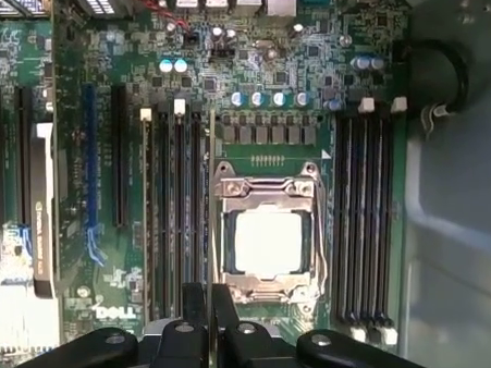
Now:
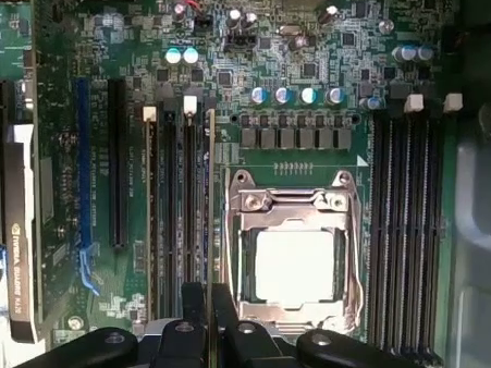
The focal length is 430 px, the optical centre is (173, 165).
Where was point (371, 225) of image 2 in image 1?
[334, 209]
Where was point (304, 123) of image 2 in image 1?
[276, 122]
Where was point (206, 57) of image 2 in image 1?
[193, 66]
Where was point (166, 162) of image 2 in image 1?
[160, 155]
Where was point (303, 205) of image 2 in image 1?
[275, 191]
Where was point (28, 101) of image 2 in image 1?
[49, 105]
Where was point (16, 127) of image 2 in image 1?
[39, 126]
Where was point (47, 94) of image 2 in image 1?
[63, 98]
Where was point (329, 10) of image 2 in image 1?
[296, 28]
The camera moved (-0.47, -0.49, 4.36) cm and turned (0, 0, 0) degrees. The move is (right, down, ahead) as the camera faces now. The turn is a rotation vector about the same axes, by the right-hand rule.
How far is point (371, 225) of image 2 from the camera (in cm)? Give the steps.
In image 1: (334, 209)
Lens distortion: small
Without the rotation = (334, 209) rotated by (0, 0, 0) degrees = (334, 209)
Shift in x = 334 − 371 = -37 px
Pixels from centre = 334 − 173 = 161 px
Depth = (focal length × move right − pixels from centre × move ahead) / shift = (430 × (-0.47) − 161 × 4.36) / (-37) = (-202.1 − 701.96) / (-37) = -904.06 / (-37) = 24.4 cm
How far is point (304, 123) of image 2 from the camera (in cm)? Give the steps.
In image 1: (276, 122)
Lens distortion: small
Without the rotation = (276, 122) rotated by (0, 0, 0) degrees = (276, 122)
Shift in x = 276 − 304 = -28 px
Pixels from centre = 276 − 173 = 103 px
Depth = (focal length × move right − pixels from centre × move ahead) / shift = (430 × (-0.47) − 103 × 4.36) / (-28) = (-202.1 − 449.08) / (-28) = -651.18 / (-28) = 23.3 cm
